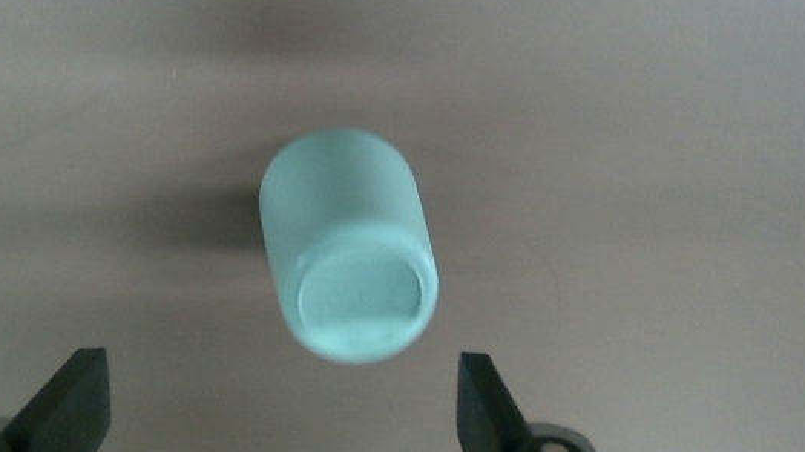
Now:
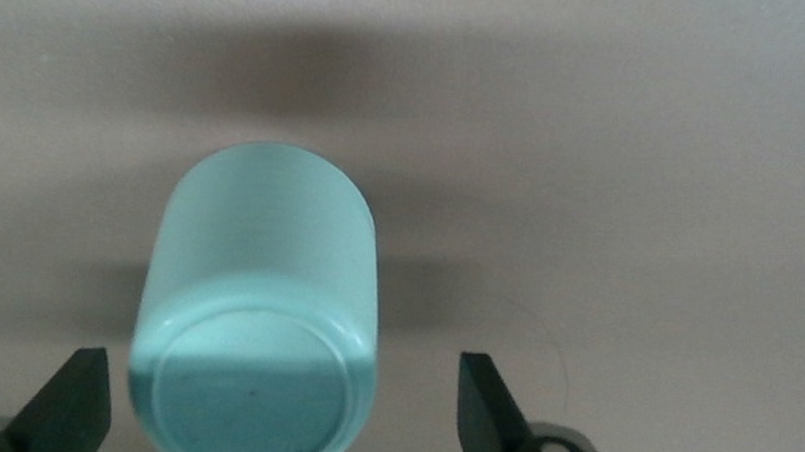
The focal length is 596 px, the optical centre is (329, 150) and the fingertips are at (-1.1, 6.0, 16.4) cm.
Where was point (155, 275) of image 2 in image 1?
[273, 229]
